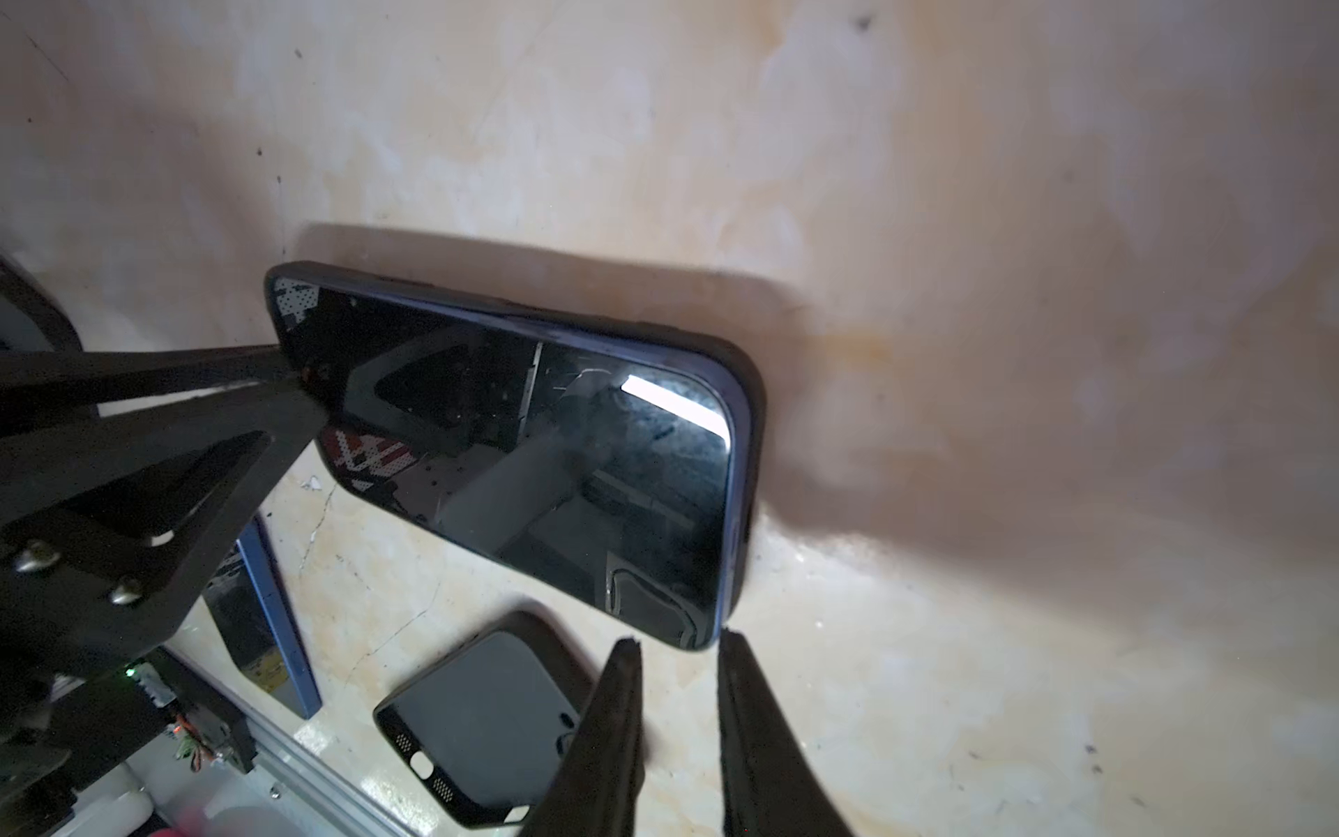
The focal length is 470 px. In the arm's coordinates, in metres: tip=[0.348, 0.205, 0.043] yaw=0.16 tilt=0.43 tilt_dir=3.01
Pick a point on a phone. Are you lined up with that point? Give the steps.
Phone: pixel (555, 437)
Going straight down, the gripper lands at: (705, 608)
Error right in the image ~ -0.038 m
Error up in the image ~ 0.035 m
Image right, in the arm's axes = (cos(yaw), sin(yaw)) = (cos(0.16), sin(0.16)) = (0.987, 0.159)
Image up, in the arm's axes = (-sin(yaw), cos(yaw)) = (-0.159, 0.987)
Move = error right * image right + error up * image up = -0.038 * (0.987, 0.159) + 0.035 * (-0.159, 0.987) = (-0.043, 0.029) m
Goal = tip + move = (0.348, 0.205) + (-0.043, 0.029) = (0.305, 0.234) m
Length of the move = sqrt((-0.043)**2 + 0.029**2) = 0.052 m
Lined up (within 0.02 m)? 0.052 >= 0.02, so no
